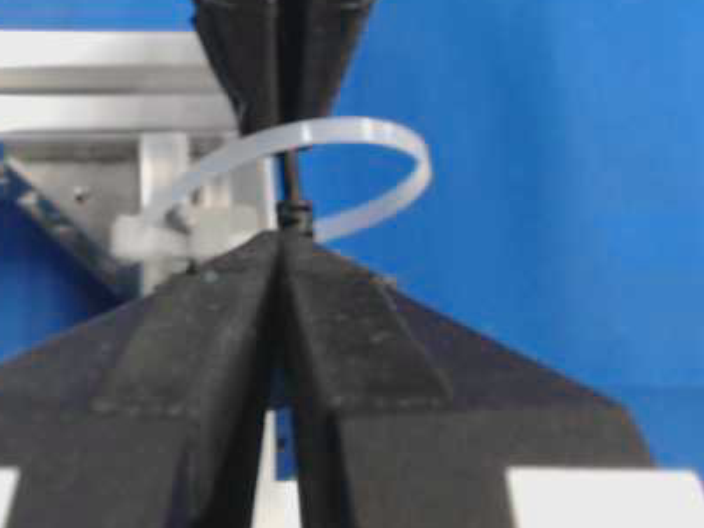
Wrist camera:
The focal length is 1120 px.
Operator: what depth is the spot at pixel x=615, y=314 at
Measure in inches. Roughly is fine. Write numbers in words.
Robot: eleven inches
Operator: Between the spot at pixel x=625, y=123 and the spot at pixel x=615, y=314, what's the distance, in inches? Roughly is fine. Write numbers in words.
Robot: two inches
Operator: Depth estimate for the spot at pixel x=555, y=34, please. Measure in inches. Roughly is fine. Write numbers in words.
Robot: thirteen inches
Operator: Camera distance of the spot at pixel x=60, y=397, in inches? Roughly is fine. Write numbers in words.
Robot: three inches
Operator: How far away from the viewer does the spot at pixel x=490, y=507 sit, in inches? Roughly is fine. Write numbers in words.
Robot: three inches
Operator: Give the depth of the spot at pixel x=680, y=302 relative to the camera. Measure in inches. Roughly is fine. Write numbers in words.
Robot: eleven inches
